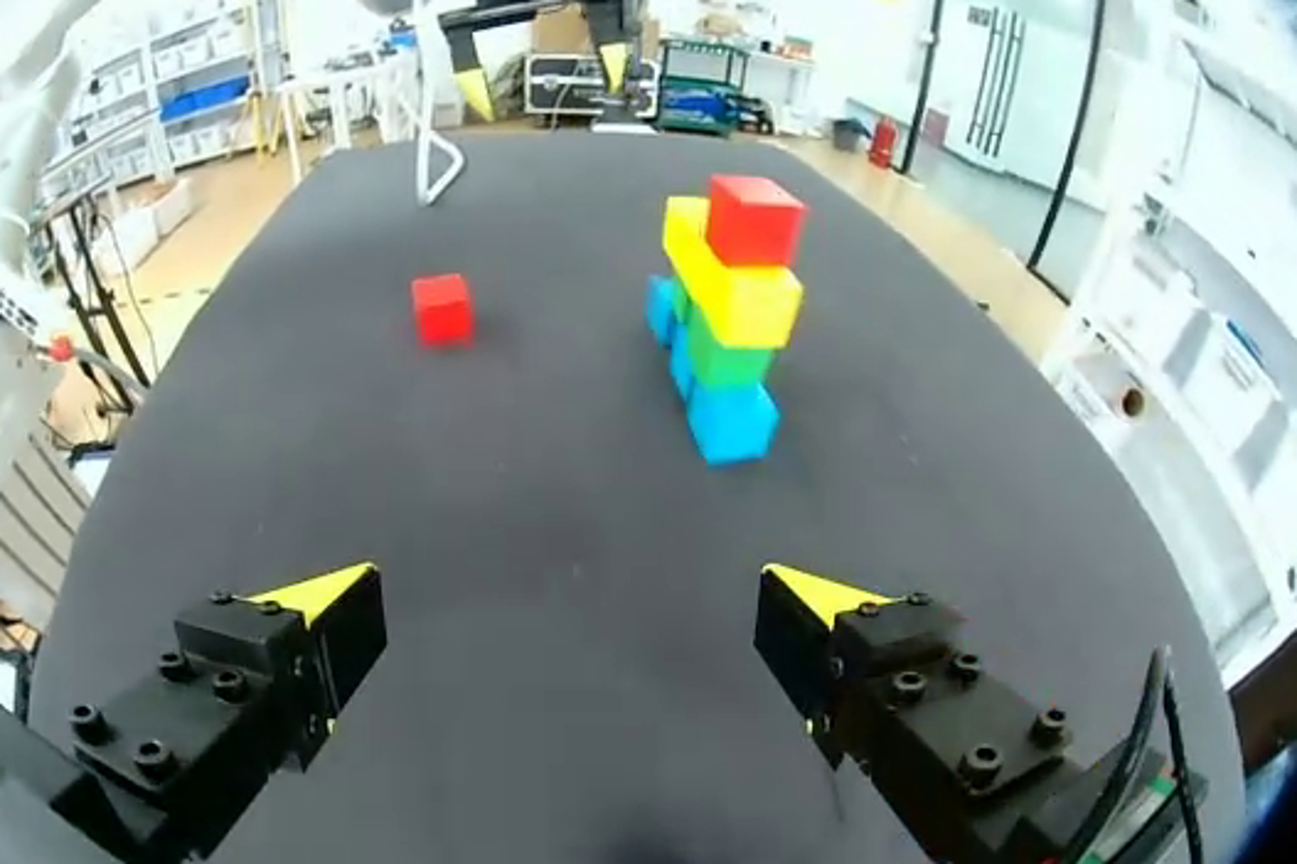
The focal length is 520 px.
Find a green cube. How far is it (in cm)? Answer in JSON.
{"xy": [717, 365], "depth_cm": 22.2}
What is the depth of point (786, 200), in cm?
18.6
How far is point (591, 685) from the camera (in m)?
0.160
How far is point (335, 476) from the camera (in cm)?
22.1
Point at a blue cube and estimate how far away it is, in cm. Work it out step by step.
Location: (734, 422)
Opposite edges: (690, 424), (776, 424)
Apparent size = 776 − 690 = 86 px
Actual size ≈ 4.1 cm
Depth = focal length × actual size ÷ apparent size = 520 × 4.1 ÷ 86 = 24.8 cm
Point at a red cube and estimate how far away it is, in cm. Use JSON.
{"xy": [756, 222], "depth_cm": 18.8}
